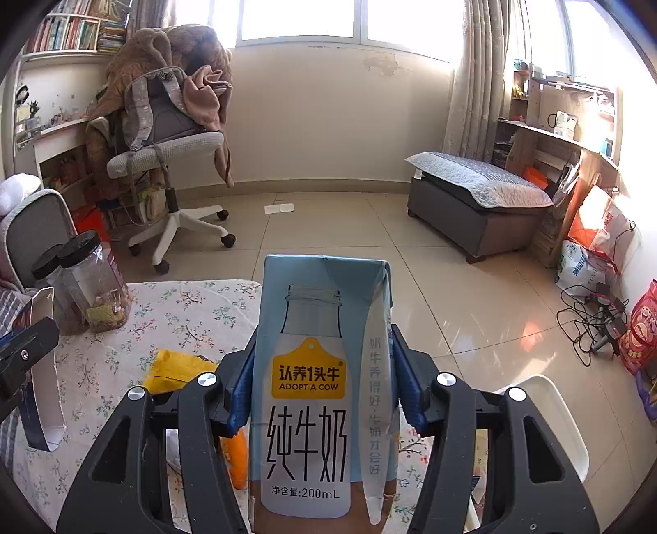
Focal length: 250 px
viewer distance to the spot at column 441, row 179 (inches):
40.7
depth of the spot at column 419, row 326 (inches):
28.1
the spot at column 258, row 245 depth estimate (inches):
42.0
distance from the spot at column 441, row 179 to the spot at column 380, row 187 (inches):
27.4
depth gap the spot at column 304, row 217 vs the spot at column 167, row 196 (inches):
14.6
